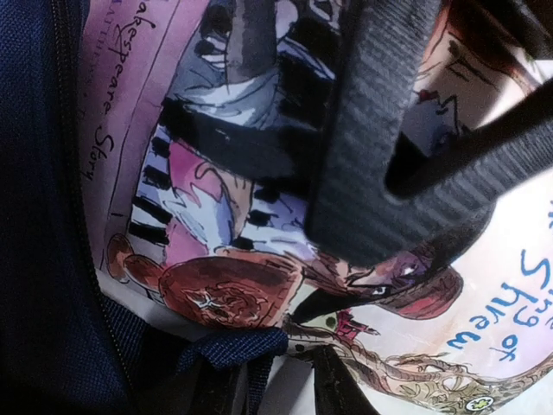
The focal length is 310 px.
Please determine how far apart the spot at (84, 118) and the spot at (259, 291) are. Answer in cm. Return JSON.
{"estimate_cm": 7.0}
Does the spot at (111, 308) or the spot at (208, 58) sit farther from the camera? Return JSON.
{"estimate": "spot at (111, 308)"}
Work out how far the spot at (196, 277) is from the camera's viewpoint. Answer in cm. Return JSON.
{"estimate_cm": 8.4}
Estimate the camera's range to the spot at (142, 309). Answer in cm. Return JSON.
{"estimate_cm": 9.2}
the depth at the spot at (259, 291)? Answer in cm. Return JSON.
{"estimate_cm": 8.2}
